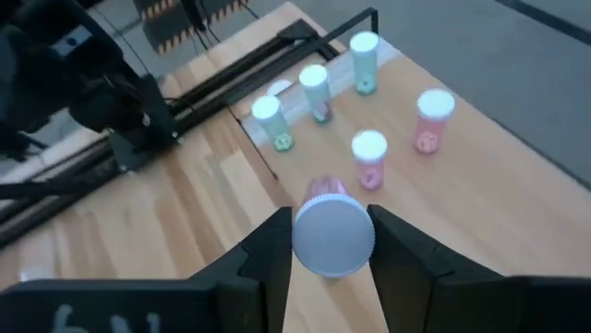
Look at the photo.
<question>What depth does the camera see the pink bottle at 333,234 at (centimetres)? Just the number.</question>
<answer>9</answer>
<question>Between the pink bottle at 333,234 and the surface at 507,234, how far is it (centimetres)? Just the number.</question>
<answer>21</answer>
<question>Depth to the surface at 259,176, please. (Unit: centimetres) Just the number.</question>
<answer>48</answer>
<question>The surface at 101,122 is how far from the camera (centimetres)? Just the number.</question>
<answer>44</answer>
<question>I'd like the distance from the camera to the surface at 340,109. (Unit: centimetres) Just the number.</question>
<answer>32</answer>
